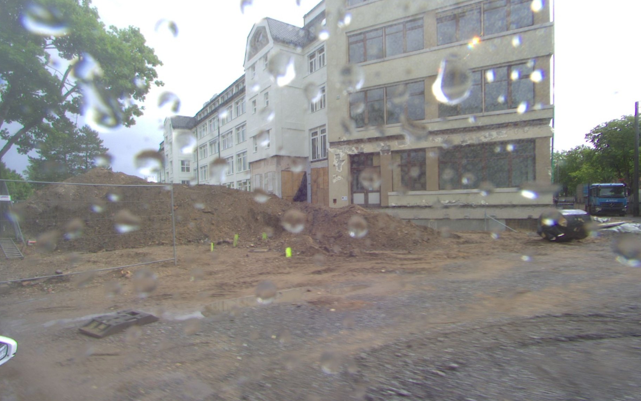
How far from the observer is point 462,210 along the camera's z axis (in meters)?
20.4

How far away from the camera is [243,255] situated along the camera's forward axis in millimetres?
9834

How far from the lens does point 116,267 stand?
7.43m

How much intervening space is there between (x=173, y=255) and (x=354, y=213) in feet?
21.1

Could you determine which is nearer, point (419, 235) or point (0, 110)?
point (419, 235)

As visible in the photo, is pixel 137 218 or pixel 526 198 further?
pixel 526 198

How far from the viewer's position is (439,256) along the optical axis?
31.8 feet

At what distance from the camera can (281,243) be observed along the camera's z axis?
12.2 meters

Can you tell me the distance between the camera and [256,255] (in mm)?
9742

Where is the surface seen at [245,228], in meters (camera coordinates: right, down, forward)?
(-3.00, 1.09, 13.76)

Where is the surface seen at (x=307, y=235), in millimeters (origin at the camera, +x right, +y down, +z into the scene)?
(-483, 1228, 12589)

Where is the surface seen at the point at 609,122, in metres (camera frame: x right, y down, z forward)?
(38.53, -10.02, 45.98)

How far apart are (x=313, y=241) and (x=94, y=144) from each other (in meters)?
68.4

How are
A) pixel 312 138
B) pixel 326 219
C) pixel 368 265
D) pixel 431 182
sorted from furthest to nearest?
pixel 312 138 > pixel 431 182 > pixel 326 219 > pixel 368 265

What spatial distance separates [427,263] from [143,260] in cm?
751

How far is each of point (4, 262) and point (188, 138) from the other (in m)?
68.3

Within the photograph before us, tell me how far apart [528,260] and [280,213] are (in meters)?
9.01

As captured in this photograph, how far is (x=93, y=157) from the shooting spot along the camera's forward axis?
6365 cm

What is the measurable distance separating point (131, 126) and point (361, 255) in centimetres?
987

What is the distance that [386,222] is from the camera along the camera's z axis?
12435mm

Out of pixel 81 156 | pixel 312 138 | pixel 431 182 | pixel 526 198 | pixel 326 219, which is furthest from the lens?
pixel 81 156

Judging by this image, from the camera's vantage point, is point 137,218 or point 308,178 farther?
point 308,178

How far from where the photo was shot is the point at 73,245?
40.2 ft
